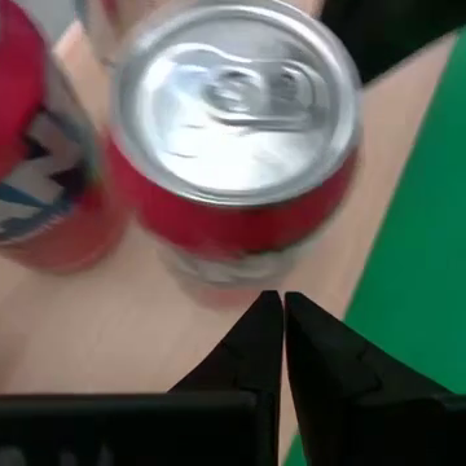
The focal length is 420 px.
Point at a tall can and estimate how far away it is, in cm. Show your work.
Position in the image: (234, 123)
Edge pixels: (110, 143), (359, 143)
Size in the image = 359 - 110 = 249 px
Actual size: about 5.6 cm
Depth = focal length * actual size / size in the image = 420 * 5.6 / 249 = 9.4 cm
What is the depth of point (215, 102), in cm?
9.3
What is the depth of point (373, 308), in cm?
24.8
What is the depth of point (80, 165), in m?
0.14
